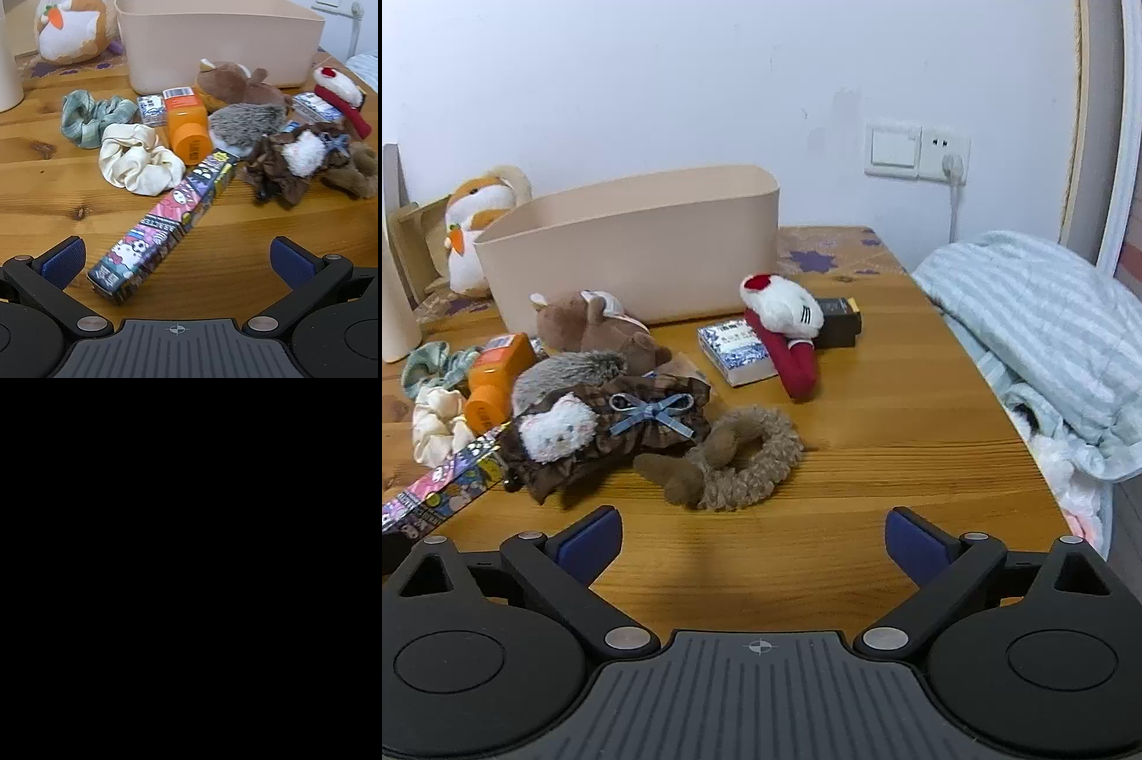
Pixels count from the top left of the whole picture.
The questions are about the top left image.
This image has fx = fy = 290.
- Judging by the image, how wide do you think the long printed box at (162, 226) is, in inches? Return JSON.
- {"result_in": 1.3}
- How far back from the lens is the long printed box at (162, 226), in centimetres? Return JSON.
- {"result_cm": 20.5}
